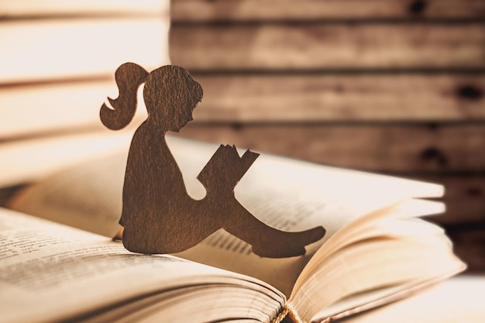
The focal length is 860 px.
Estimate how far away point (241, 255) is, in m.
0.34
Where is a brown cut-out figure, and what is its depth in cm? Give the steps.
Position in the image: (163, 179)
Endpoints: (115, 73), (267, 256)
Size in pixels = √((267 - 115)² + (256 - 73)²) = 238 px
True size ≈ 8.8 cm
Depth = focal length × true size / size in pixels = 860 × 8.8 / 238 = 31.8 cm
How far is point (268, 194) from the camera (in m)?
0.39
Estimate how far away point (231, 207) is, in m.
0.32
